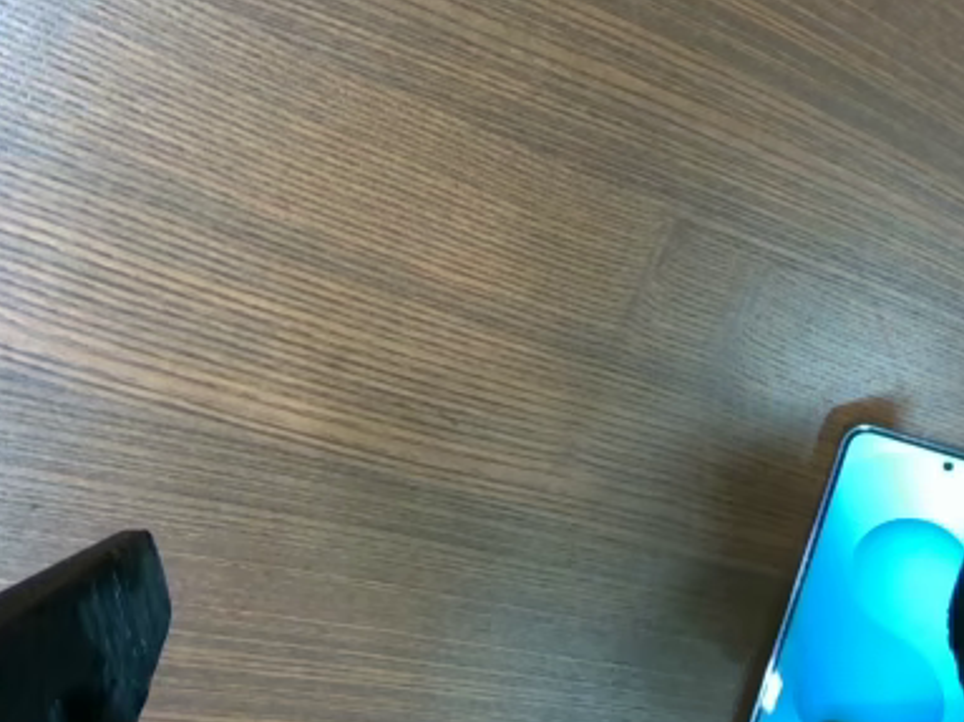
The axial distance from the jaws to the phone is 131 millimeters.
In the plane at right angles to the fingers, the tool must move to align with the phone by 104 millimeters right and 185 millimeters down.
